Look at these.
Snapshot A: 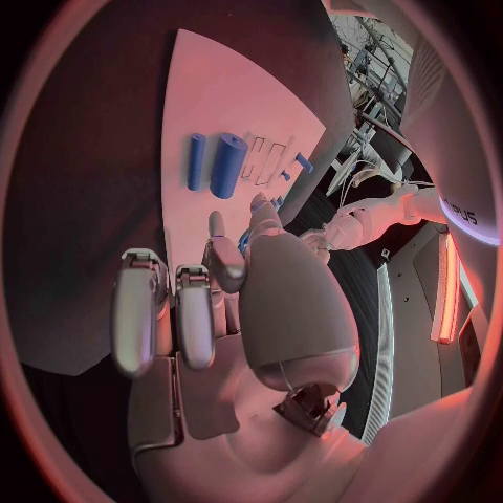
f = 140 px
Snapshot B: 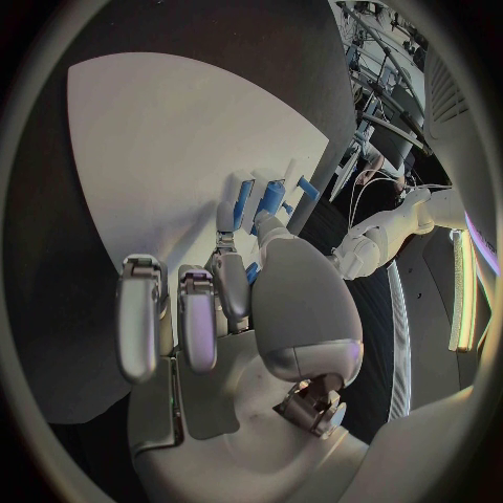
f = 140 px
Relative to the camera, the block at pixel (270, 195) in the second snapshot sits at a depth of 0.15 m.
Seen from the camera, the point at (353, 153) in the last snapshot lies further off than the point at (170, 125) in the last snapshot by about 1.05 m.
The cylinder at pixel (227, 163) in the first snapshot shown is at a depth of 0.14 m.
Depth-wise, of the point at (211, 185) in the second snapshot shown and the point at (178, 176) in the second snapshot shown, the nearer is the point at (178, 176) in the second snapshot shown.
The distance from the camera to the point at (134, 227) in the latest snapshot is 0.08 m.
